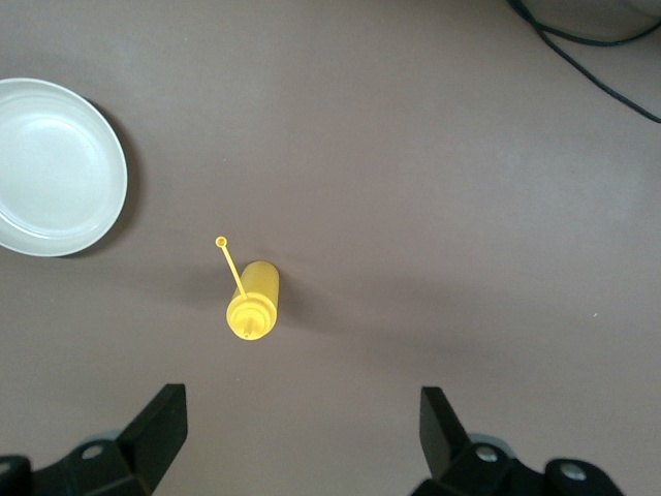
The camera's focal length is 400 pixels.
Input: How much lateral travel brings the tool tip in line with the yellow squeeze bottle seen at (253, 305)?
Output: Left: 0.062 m.
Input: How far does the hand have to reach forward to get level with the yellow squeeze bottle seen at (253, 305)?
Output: 0.214 m.
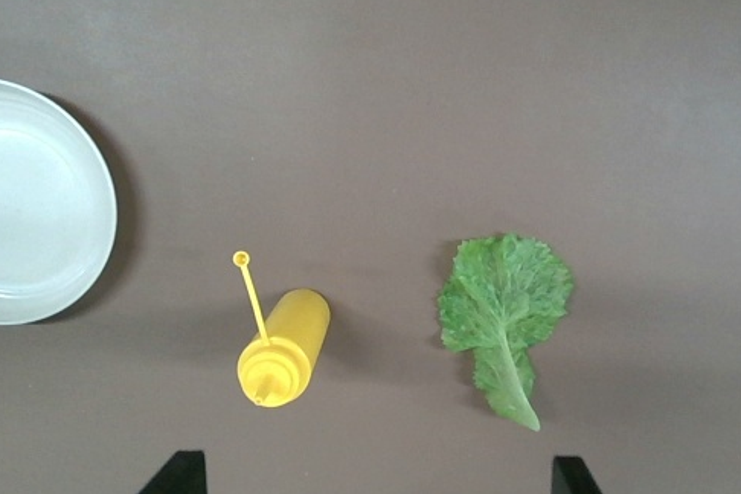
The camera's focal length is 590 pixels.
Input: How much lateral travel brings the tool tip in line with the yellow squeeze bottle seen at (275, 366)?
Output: Left: 0.080 m.
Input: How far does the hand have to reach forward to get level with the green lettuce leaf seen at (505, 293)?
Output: 0.346 m.
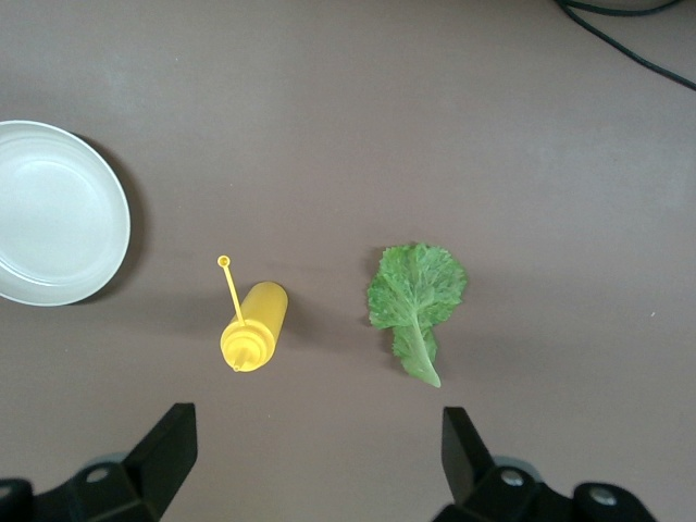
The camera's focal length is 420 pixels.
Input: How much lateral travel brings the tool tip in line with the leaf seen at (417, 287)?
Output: Right: 0.091 m.
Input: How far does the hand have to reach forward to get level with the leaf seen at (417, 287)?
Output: 0.329 m.
